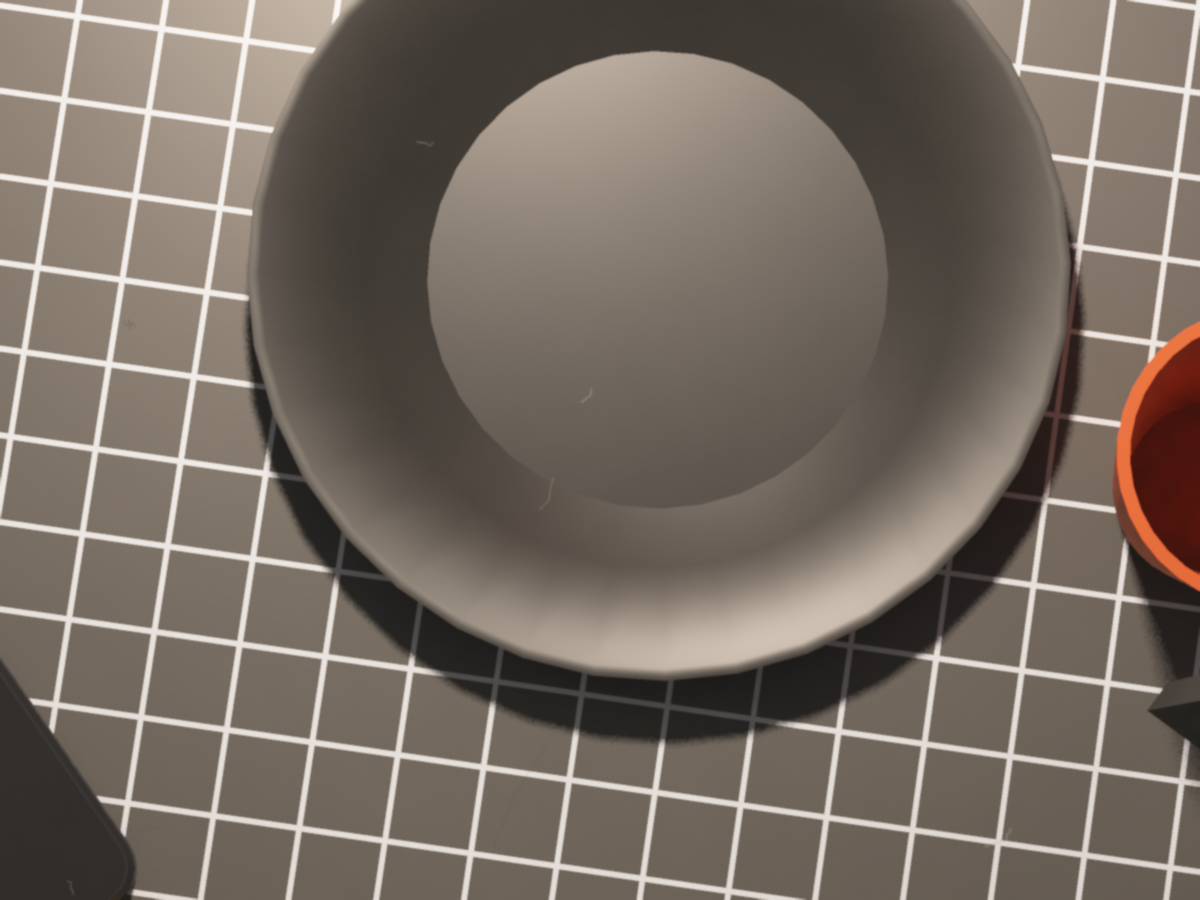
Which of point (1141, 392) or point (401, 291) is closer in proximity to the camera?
point (1141, 392)

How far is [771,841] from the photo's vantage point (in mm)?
1024

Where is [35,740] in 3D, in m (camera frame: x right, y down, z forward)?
(-0.139, 0.071, 1.018)

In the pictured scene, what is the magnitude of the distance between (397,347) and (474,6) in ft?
0.285

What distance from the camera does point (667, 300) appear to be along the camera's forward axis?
3.386ft

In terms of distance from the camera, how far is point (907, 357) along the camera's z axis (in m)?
1.028

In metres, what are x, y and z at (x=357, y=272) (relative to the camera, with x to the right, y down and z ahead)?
(-0.060, -0.044, 1.025)

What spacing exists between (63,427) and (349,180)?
3.73 inches

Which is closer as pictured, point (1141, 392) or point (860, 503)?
point (1141, 392)

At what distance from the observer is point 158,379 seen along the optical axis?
103.4 centimetres

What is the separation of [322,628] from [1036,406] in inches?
7.28

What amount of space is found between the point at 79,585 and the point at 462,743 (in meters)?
0.103

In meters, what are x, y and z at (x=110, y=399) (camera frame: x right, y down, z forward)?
(-0.122, -0.013, 1.034)

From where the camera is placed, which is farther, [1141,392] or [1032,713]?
[1032,713]

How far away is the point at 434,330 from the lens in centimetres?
103.1

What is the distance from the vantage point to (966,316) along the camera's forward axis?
102.3 cm

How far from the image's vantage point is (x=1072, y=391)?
3.393 feet

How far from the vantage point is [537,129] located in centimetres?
103.6

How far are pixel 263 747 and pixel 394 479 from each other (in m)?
0.075

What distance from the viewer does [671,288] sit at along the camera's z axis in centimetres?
103.2

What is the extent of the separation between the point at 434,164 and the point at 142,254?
7.7 centimetres
